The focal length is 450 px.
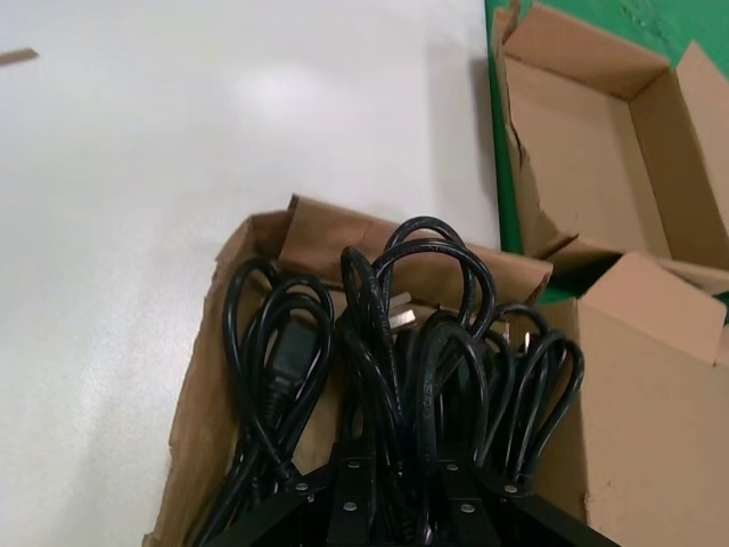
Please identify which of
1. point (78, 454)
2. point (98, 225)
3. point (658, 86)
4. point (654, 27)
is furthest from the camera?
point (654, 27)

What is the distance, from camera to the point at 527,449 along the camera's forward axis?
25.8 cm

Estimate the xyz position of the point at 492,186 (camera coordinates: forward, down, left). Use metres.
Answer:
(0.377, -0.076, -0.106)

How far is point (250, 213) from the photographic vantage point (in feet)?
0.976

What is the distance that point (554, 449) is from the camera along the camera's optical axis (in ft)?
0.918

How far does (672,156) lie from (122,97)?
483mm

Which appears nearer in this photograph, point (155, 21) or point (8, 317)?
point (8, 317)

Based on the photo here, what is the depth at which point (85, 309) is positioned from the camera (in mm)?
244

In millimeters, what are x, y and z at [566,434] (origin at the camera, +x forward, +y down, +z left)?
(278, 99, -125)

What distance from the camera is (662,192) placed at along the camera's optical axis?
1.426 feet

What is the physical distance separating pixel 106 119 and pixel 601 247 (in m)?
0.346

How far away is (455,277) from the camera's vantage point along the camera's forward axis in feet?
0.946

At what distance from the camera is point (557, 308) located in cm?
30.9

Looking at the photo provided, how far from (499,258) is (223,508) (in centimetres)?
20.7

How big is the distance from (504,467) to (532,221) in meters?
0.167

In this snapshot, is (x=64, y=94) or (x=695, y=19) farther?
(x=695, y=19)

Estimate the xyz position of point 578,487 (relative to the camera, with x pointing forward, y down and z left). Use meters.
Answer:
(0.263, 0.125, -0.126)

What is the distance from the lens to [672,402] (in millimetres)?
336

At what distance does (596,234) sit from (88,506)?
41.0cm

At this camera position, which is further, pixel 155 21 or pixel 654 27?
pixel 654 27

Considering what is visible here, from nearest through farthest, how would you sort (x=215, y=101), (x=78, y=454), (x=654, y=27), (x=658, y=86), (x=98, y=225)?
(x=78, y=454) → (x=98, y=225) → (x=215, y=101) → (x=658, y=86) → (x=654, y=27)

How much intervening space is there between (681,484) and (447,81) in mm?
371

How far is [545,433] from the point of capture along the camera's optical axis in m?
0.259
